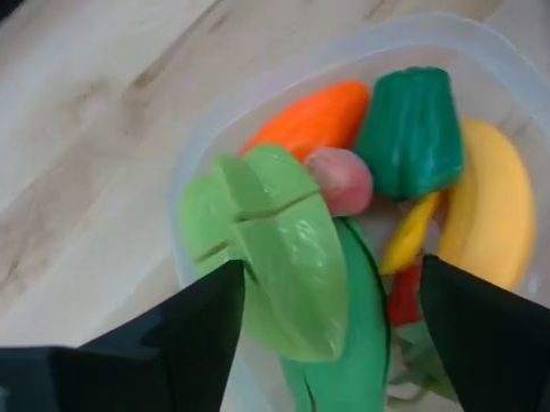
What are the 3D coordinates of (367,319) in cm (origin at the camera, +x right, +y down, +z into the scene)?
(3.4, 4.2, 13.5)

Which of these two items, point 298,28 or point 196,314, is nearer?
point 196,314

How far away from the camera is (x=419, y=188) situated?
5.75 inches

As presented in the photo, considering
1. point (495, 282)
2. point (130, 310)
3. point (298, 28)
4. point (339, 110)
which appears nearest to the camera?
point (495, 282)

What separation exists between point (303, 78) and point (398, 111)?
3.33 inches

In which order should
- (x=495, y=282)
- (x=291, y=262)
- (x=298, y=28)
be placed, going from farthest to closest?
(x=298, y=28) > (x=495, y=282) > (x=291, y=262)

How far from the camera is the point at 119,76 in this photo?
22.5cm

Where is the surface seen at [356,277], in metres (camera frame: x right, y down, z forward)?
(0.031, 0.027, 0.137)

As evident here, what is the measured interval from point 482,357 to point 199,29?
0.734 feet

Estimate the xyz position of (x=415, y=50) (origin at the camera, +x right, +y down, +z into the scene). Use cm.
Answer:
(8.0, -8.9, 20.8)

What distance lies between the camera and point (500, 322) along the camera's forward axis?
66 millimetres

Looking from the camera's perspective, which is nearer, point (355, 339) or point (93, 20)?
point (355, 339)

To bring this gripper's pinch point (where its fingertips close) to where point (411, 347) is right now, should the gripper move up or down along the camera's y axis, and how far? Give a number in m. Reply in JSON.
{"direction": "down", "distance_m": 0.034}

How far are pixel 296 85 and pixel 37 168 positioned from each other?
0.16 meters

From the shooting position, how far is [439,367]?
13.8cm

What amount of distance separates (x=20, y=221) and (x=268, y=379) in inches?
6.40

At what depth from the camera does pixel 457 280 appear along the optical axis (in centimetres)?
8.4

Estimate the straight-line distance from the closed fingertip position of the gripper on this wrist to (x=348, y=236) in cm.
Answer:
3.7

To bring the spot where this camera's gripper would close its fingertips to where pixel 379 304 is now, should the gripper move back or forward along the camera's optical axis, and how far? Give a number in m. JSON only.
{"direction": "forward", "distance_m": 0.031}

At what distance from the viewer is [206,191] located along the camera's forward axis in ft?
0.40

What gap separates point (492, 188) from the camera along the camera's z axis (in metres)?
0.15

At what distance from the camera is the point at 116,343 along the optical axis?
6.1 cm

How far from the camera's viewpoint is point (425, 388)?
0.478 ft

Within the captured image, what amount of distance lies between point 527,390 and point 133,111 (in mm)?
220

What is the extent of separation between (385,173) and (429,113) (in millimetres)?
28

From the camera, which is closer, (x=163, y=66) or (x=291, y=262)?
(x=291, y=262)

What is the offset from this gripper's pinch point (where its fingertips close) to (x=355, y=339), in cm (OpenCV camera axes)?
(1.3, 2.8, 2.3)
